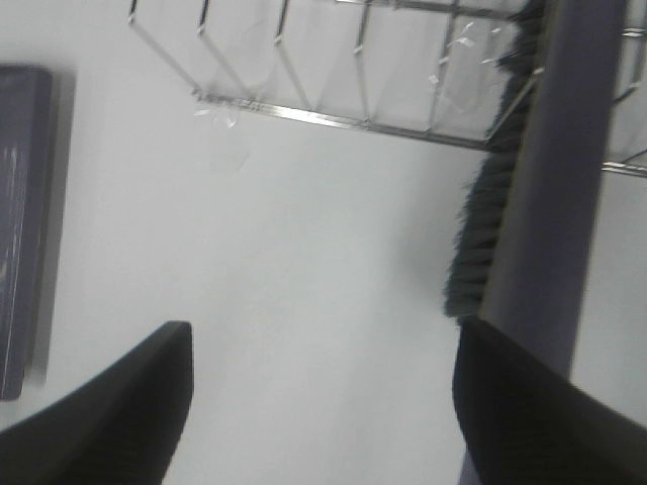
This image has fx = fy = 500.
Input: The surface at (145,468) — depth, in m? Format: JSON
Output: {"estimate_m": 0.092}
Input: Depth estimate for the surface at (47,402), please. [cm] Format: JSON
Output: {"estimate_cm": 34.9}
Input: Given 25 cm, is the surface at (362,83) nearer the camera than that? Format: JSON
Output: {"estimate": false}
